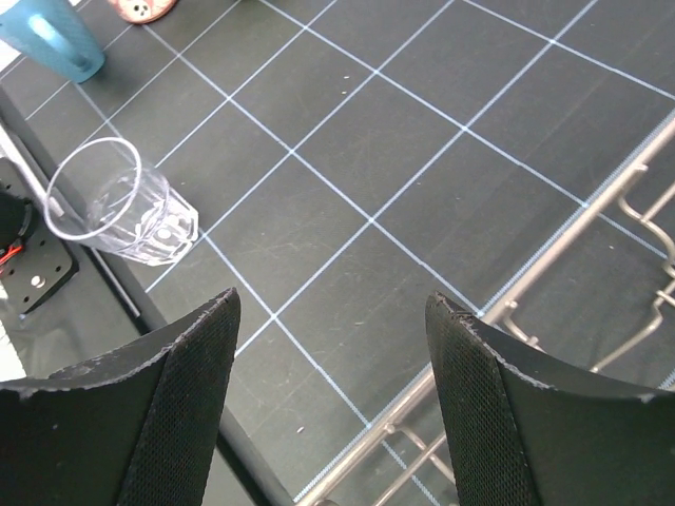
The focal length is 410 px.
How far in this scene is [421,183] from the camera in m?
0.328

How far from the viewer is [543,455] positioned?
0.212 ft

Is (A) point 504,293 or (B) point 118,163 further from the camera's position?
(B) point 118,163

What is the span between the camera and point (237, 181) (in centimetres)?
37.5

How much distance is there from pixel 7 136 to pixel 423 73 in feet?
1.580

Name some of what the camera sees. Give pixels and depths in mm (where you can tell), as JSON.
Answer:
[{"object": "small blue cup", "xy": [53, 42], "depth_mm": 406}, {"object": "clear glass tumbler", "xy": [121, 206]}]

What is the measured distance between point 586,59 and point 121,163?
1.261ft

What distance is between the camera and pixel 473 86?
13.61 inches

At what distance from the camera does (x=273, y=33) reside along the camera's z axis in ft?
1.412

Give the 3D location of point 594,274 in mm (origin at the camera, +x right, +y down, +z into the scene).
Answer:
(170, 15, 272)

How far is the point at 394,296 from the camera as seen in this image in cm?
30.2

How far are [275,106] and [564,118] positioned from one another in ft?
0.821

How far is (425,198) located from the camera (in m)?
0.323

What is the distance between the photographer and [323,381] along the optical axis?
295 millimetres

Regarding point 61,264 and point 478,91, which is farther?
point 61,264

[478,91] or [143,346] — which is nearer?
[143,346]

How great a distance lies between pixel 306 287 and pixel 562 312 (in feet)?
0.594

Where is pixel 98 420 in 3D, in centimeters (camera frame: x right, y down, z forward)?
(-3.7, 2.6, 6.2)
